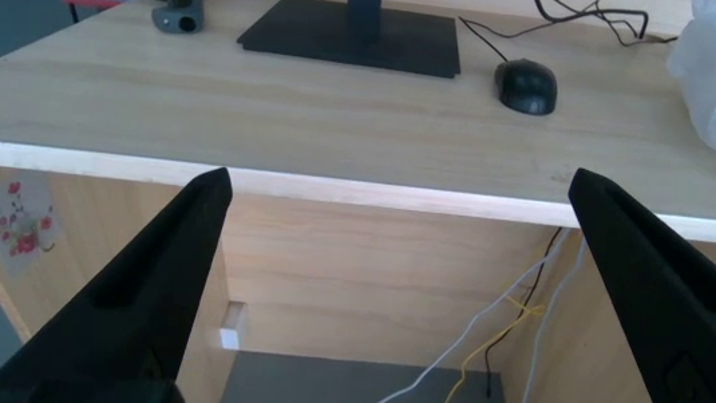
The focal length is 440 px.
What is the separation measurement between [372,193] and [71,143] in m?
0.211

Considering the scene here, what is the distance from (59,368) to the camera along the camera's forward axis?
2.68 inches

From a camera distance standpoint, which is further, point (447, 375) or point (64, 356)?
point (447, 375)

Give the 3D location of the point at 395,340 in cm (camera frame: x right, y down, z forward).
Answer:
(9.4, 35.3, 111.5)

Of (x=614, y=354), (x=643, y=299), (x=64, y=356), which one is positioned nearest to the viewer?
(x=64, y=356)

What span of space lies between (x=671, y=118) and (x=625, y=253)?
0.409 metres

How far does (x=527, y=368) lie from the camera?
100.4cm

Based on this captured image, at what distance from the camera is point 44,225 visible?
522 mm

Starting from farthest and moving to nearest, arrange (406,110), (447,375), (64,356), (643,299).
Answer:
(447,375)
(406,110)
(643,299)
(64,356)

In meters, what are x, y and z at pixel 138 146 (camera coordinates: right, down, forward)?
(-0.153, -0.038, 0.311)

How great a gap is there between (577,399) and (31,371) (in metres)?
0.943

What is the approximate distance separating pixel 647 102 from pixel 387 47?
276mm

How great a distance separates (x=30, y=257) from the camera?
1.724ft

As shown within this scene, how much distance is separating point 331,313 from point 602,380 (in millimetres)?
584

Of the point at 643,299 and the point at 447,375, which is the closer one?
the point at 643,299

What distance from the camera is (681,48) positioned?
0.430m

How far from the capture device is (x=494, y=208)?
0.959 ft

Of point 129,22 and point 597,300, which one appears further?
point 597,300

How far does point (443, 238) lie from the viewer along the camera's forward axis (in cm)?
90.4

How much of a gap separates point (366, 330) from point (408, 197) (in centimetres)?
86.4

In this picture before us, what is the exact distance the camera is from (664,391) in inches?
3.43

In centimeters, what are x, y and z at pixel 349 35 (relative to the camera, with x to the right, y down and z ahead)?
(-0.9, -18.6, 49.5)

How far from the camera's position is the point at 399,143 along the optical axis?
33.4 centimetres
